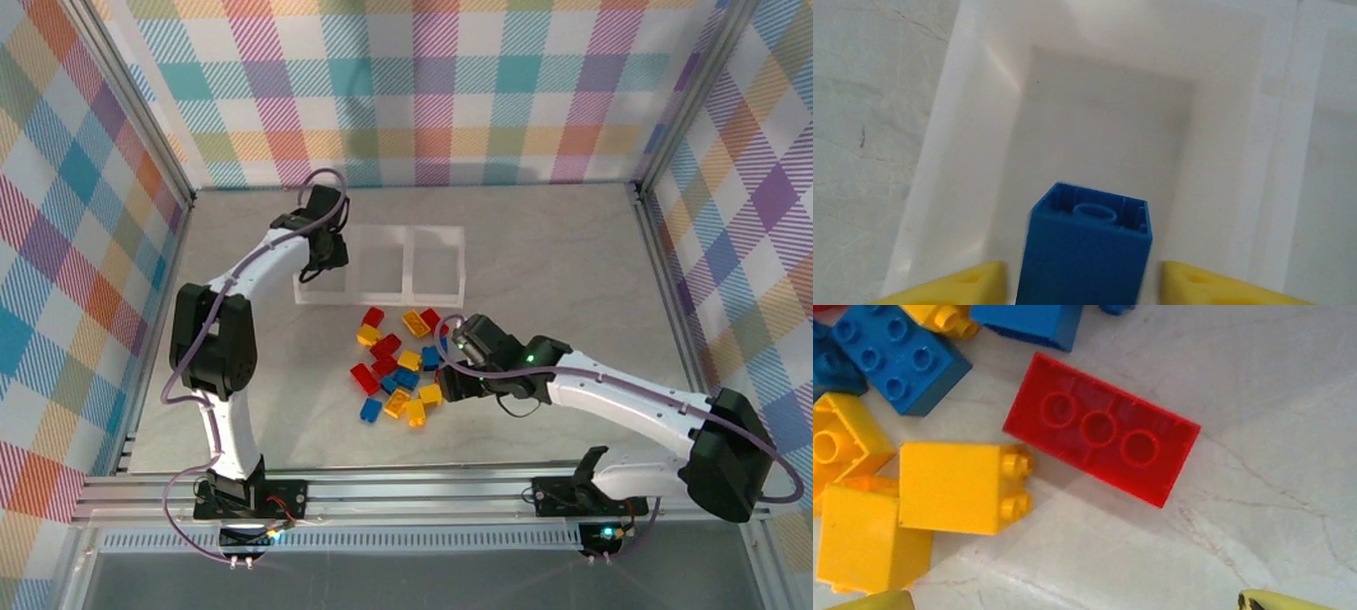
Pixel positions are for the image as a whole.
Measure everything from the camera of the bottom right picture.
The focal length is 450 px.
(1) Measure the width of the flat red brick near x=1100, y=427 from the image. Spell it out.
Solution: three centimetres
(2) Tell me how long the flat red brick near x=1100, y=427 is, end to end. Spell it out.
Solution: six centimetres
